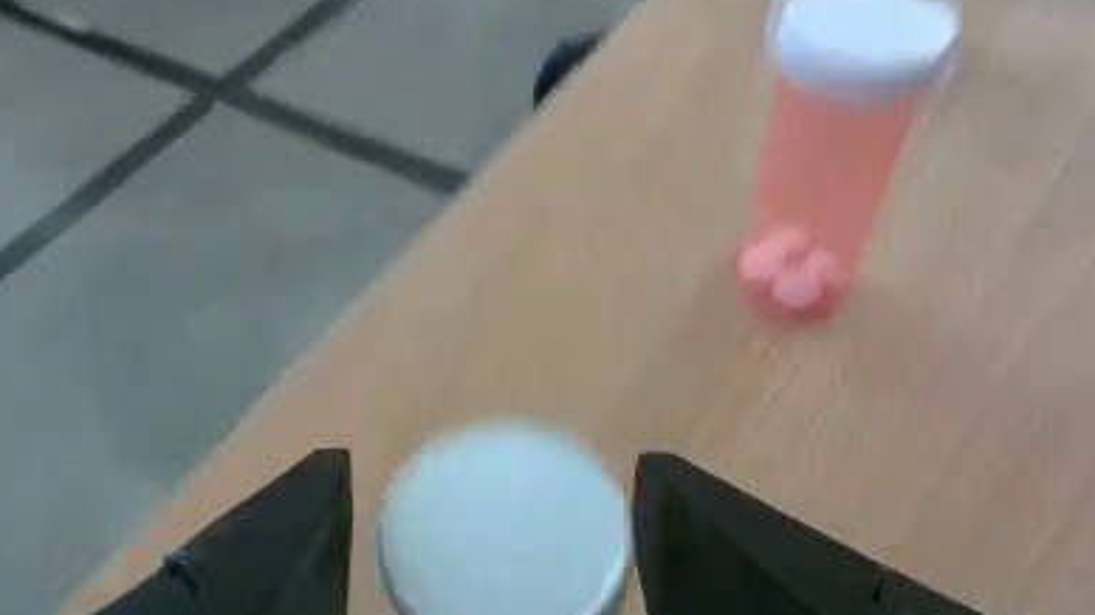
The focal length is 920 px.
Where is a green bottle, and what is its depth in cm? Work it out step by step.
Position in the image: (503, 605)
Edge pixels: (393, 609), (619, 609)
Size in the image = 619 − 393 = 226 px
Real size ≈ 2.2 cm
Depth = focal length × real size / size in the image = 920 × 2.2 / 226 = 9.0 cm
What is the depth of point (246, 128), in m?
1.895
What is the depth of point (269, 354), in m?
1.491
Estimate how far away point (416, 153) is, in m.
1.786
